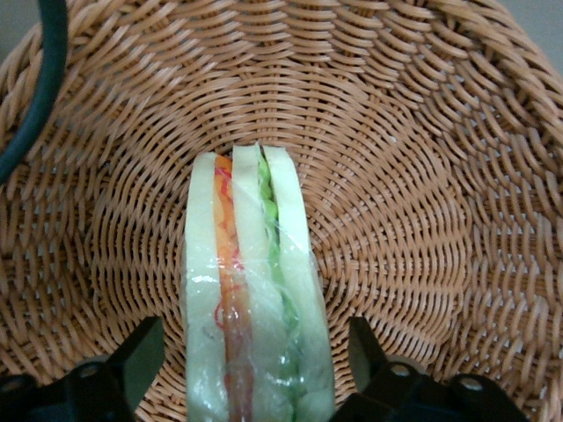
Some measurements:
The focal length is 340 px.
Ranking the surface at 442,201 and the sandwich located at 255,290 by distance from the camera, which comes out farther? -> surface at 442,201
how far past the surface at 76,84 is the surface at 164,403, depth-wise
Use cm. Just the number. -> 4.7
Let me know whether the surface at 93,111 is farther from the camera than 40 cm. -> No.
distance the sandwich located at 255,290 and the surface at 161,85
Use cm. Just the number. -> 11.5
